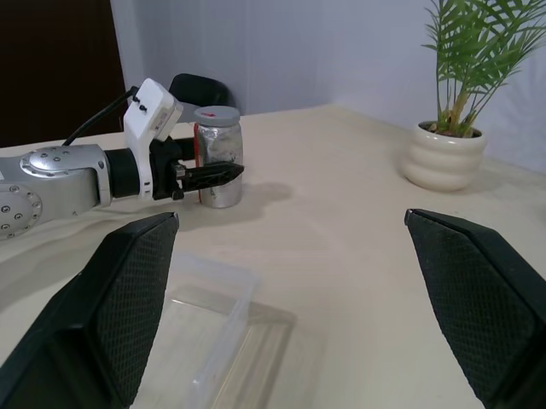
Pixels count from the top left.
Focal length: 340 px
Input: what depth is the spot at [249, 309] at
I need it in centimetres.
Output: 27.6 centimetres
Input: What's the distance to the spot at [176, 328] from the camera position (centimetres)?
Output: 25.4 centimetres
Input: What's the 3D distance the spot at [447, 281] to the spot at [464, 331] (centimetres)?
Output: 1.2 centimetres
